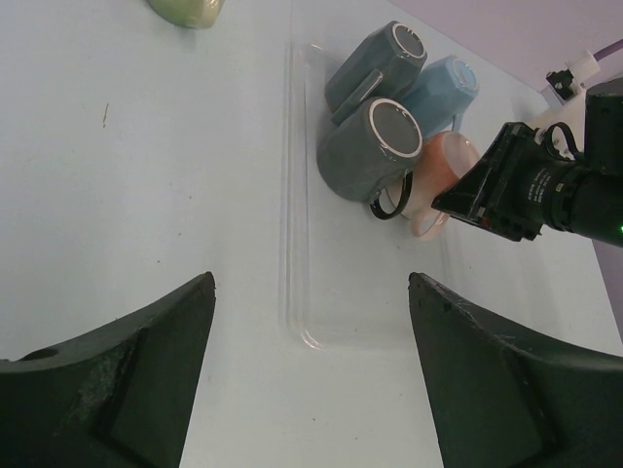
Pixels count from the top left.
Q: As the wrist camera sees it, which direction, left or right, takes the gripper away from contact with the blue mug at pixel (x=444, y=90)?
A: left
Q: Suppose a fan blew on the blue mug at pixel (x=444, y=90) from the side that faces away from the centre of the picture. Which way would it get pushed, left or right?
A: left
